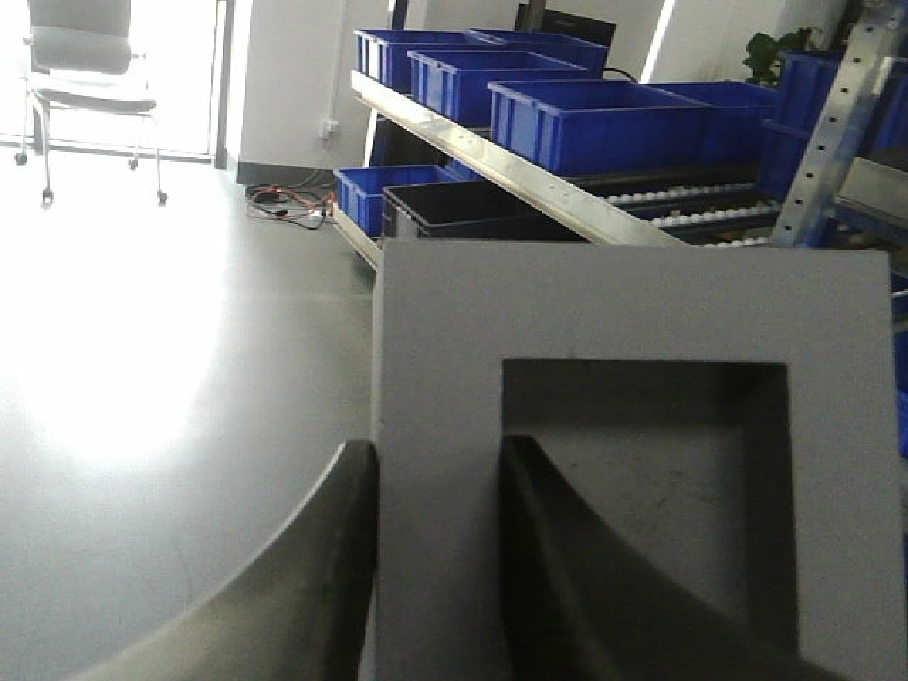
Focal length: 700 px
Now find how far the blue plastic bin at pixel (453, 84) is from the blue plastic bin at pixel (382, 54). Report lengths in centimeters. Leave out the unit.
53.6

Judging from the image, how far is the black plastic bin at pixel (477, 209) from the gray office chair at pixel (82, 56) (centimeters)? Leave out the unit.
200.1

